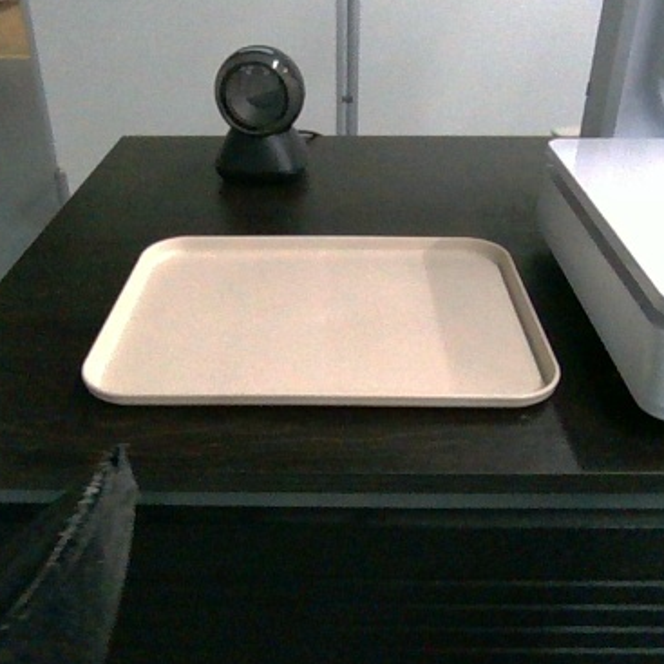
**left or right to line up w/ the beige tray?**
Left.

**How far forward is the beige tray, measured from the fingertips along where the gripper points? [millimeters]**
384 millimeters.

